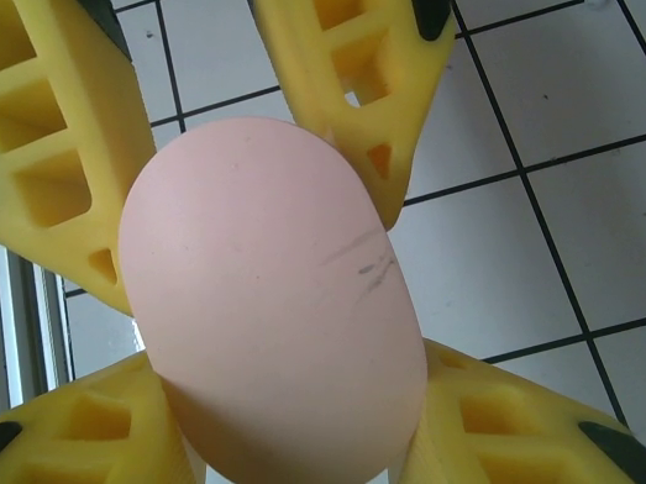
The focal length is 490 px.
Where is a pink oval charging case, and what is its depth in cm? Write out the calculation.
Pixel: (273, 308)
Edge pixels: (147, 351), (397, 264)
Size in the image = √((397 - 147)² + (351 - 264)²) = 265 px
True size ≈ 3.9 cm
Depth = focal length × true size / size in the image = 490 × 3.9 / 265 = 7.2 cm
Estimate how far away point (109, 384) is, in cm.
7.4
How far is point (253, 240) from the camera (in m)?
0.07
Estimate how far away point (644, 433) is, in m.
0.25
